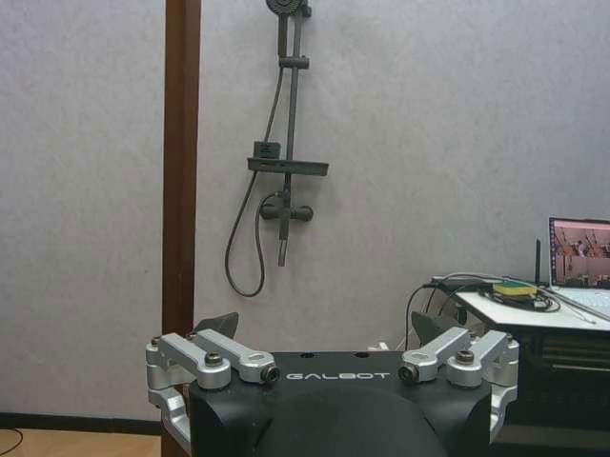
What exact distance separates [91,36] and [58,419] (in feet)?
4.81

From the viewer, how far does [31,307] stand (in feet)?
4.68

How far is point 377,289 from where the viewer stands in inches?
55.72

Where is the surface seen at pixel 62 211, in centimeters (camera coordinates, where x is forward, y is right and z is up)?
(138.6, -90.8, 8.2)

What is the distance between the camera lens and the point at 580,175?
1.36 m

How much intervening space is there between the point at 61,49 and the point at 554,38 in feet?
5.72

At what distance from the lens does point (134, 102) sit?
1340 mm

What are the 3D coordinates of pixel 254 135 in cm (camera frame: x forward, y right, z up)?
(135.2, -18.5, 35.4)

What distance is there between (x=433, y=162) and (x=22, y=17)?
5.062 ft

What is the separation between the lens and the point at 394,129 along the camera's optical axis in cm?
134.8

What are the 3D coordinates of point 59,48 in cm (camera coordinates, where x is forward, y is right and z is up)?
(132.0, -87.6, 66.1)

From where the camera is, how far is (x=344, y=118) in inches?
52.94

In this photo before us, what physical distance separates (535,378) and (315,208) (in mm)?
857

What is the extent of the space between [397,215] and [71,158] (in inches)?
48.00

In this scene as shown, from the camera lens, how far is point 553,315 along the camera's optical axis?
3.211ft

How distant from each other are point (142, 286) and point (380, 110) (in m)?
1.10

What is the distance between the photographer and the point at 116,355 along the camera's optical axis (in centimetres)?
144.8

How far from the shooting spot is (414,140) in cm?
135.2
